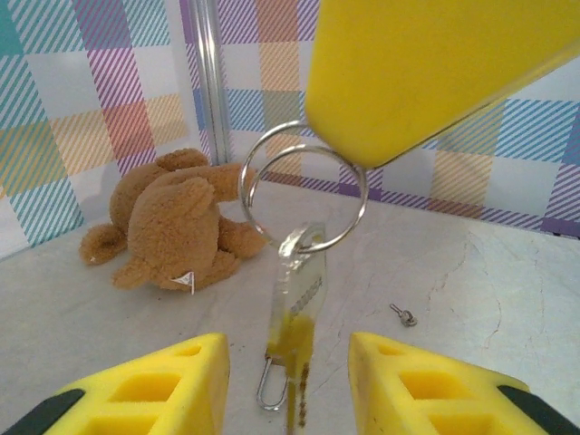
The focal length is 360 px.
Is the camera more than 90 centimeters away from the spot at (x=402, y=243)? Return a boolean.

False

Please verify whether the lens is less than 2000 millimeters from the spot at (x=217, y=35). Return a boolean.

True

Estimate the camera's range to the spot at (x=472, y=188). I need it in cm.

Around 59.6 centimeters.

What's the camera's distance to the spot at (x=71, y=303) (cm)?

40.0 centimeters from the camera.

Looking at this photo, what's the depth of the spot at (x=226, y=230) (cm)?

Depth: 44.5 centimeters.

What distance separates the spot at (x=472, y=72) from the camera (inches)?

Estimated at 1.6 inches.

